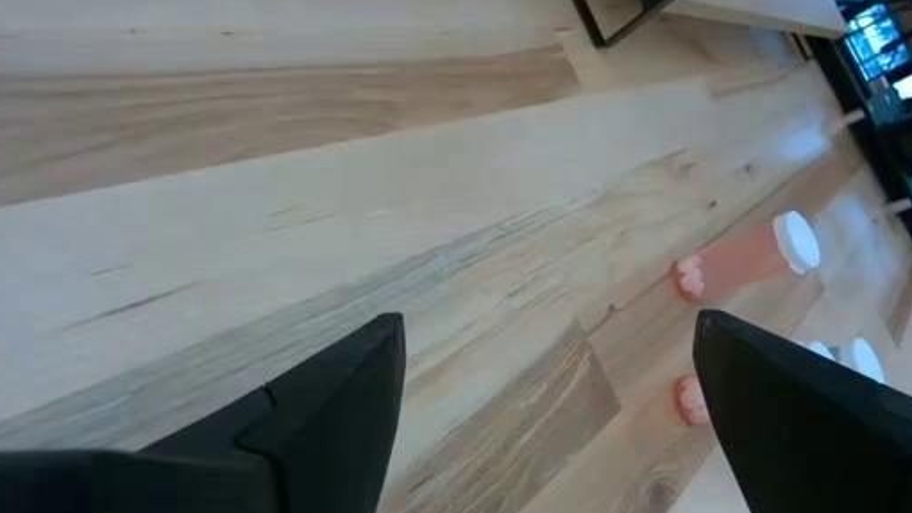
I need to move sideways to line up with the white cap at 800,249, and the move is 4.8 inches to the right.
The distance from the camera to the white cap at 800,249 is 9.9 inches.
